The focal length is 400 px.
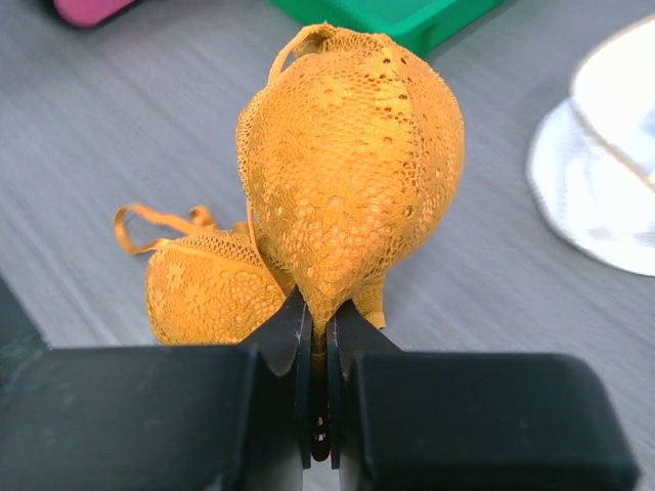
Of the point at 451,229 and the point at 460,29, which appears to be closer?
the point at 451,229

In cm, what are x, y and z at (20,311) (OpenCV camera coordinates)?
(-20.3, 4.4, 26.1)

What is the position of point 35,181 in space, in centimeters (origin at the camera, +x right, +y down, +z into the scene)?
(-22.7, -4.9, 30.6)

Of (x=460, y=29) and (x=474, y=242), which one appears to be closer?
(x=474, y=242)

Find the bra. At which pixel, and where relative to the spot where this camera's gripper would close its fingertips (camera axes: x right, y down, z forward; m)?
(348, 174), offset (0.008, -0.038, -0.037)

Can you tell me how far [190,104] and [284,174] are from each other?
0.882 feet

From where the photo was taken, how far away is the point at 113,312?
0.26 meters

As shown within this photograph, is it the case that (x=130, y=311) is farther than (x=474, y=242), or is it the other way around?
(x=474, y=242)

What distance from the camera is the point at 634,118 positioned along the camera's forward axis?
275mm

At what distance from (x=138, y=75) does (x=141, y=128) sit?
65mm

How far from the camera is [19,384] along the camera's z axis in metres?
0.03

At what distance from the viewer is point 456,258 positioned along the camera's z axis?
0.29 meters

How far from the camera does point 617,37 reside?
27.9cm

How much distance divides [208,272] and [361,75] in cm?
8.6

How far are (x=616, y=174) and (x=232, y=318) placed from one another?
247 millimetres

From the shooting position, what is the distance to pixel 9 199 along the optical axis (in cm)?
29.8

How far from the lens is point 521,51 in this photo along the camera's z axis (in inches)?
15.41

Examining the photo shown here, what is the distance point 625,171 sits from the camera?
0.795ft
